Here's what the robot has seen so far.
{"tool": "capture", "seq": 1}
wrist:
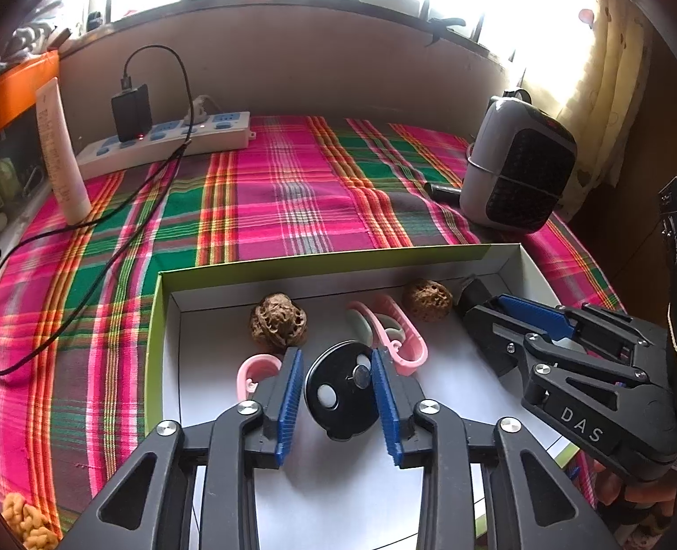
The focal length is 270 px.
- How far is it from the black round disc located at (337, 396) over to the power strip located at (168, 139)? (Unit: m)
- 0.309 m
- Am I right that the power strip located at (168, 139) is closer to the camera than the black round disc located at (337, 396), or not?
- Nope.
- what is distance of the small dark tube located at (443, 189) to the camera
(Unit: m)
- I'd estimate 0.261 m.
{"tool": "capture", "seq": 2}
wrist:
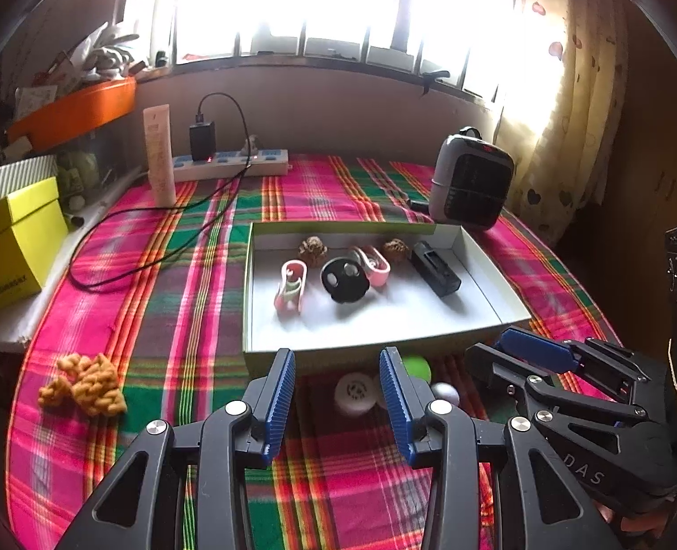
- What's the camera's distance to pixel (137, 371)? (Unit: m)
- Estimated at 0.155 m.
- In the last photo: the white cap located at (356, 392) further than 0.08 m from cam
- Yep.
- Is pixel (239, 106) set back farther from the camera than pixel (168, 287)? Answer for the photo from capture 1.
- Yep.
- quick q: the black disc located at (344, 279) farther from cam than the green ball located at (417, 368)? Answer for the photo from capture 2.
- Yep.
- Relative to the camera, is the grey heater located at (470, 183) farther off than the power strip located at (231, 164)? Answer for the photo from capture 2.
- Nope.
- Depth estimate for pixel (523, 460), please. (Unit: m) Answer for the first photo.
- 0.048 m, roughly.
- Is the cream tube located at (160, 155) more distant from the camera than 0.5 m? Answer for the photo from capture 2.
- Nope.
